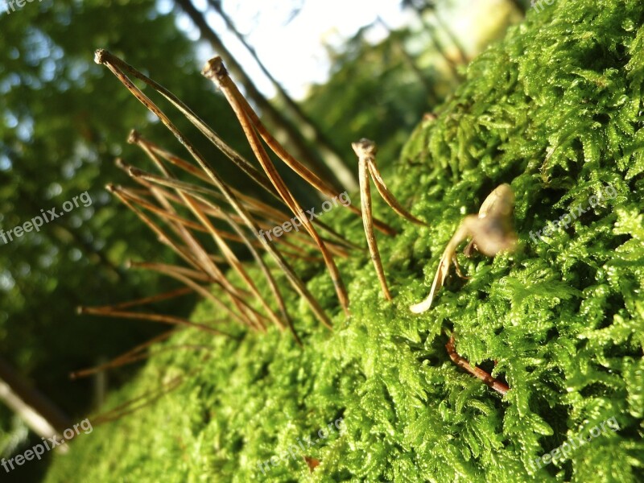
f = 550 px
Prompt: Tell me the actual length of the brown pine needle at pixel [217, 182].
[A] 0.029 m
[B] 0.009 m
[C] 0.016 m
[D] 0.052 m
Response: D

